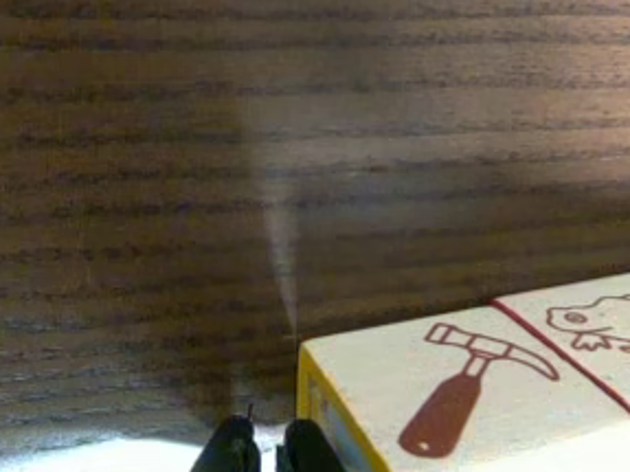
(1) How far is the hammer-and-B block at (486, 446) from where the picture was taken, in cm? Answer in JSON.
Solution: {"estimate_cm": 7.9}
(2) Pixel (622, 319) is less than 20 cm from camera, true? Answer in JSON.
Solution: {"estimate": true}
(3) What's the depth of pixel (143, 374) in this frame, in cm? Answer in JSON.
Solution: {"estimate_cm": 9.1}
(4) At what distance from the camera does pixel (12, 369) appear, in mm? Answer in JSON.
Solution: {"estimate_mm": 84}
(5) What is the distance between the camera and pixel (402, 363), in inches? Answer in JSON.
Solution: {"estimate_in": 3.7}
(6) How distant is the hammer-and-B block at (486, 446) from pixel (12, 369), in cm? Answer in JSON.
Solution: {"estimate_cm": 5.6}
